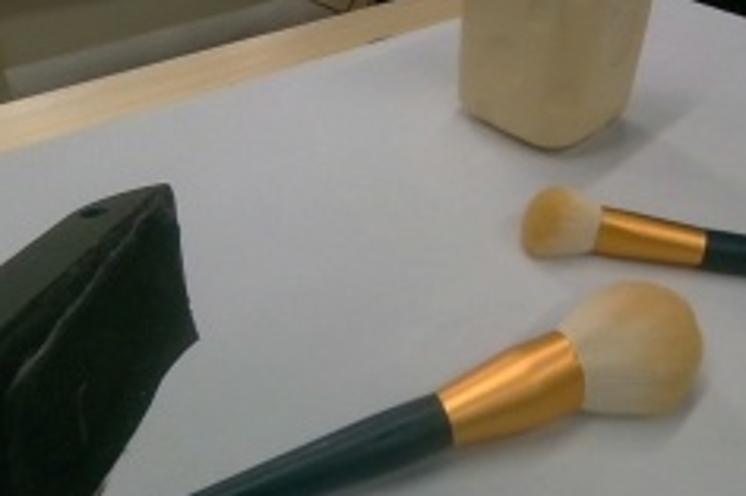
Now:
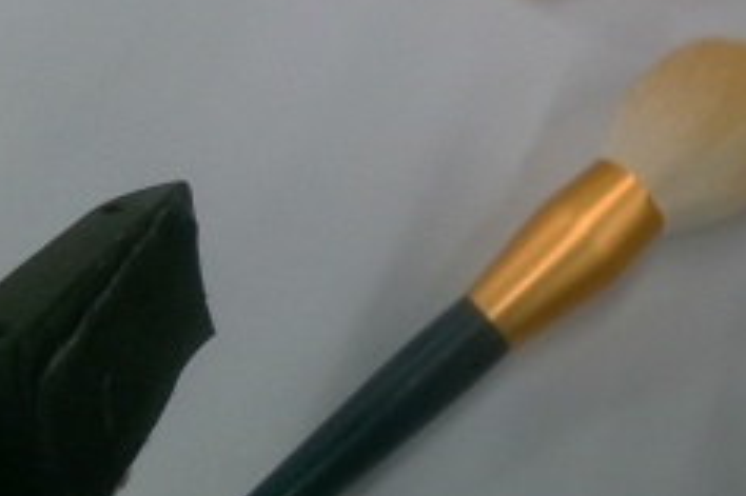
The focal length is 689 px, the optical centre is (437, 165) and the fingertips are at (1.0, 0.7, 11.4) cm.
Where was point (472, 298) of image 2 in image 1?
[437, 394]
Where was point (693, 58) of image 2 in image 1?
[623, 283]
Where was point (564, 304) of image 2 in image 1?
[502, 427]
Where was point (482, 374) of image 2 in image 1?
[427, 454]
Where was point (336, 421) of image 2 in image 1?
[307, 447]
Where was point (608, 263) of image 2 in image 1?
[538, 398]
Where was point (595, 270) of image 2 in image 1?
[528, 399]
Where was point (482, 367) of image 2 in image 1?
[429, 446]
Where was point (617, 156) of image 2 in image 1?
[560, 327]
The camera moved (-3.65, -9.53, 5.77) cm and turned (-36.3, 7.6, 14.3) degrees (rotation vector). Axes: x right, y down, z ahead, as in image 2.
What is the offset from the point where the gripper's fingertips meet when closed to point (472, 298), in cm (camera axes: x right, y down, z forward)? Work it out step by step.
In image 1: (437, 394)
Lens distortion: small
With the camera's turn undone = (437, 394) rotated by (36.3, -7.6, -14.3) degrees = (344, -49)
Shift in y = -49 - 298 = -347 px
Pixels from centre = -49 - 165 = -214 px
Depth = (focal length * move down - pixels from centre * move ahead) / shift = (689 * (-9.53) - (-214) * 5.77) / (-347) = (-6566.17 - (-1234.78)) / (-347) = -5331.39 / (-347) = 15.4 cm
Right of the camera = (x - centre x) * depth / focal length = (472 - 437) * 15.4 / 689 = 0.8 cm
Down from the camera = (y - centre y) * depth / focal length = (298 - 165) * 15.4 / 689 = 3.0 cm
From the fingertips = (right, down, depth) - fingertips = (0.8, 3.0, 15.4) - (1.0, 0.7, 11.4) = (-0.2, 2.3, 4.0) cm
Would the fingertips close on that exact spot? no
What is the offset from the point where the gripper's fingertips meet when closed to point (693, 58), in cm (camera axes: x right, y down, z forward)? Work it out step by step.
In image 1: (623, 283)
Lens distortion: small
With the camera's turn undone = (623, 283) rotated by (36.3, -7.6, -14.3) degrees = (508, -218)
Shift in y = -218 - 58 = -276 px
Pixels from centre = -218 - 165 = -383 px
Depth = (focal length * move down - pixels from centre * move ahead) / shift = (689 * (-9.53) - (-383) * 5.77) / (-276) = (-6566.17 - (-2209.91)) / (-276) = -4356.26 / (-276) = 15.8 cm
Right of the camera = (x - centre x) * depth / focal length = (693 - 437) * 15.8 / 689 = 5.9 cm
Down from the camera = (y - centre y) * depth / focal length = (58 - 165) * 15.8 / 689 = -2.5 cm
From the fingertips = (right, down, depth) - fingertips = (5.9, -2.5, 15.8) - (1.0, 0.7, 11.4) = (4.9, -3.2, 4.4) cm
Would the fingertips close on that exact spot? no
